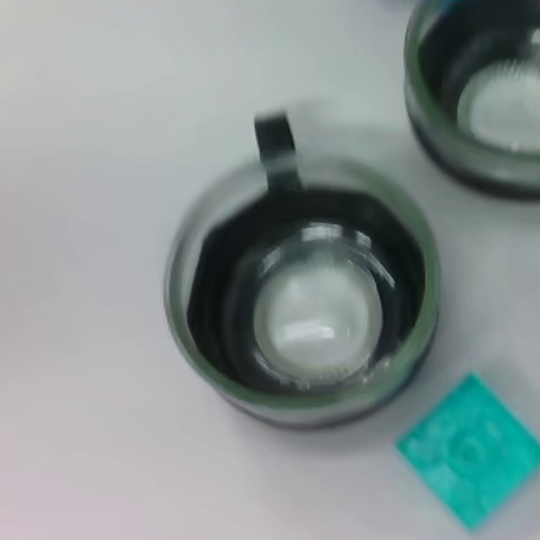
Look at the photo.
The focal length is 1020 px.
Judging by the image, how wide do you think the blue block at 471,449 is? approx. 0.033 meters
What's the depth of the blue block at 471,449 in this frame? approx. 0.304 meters
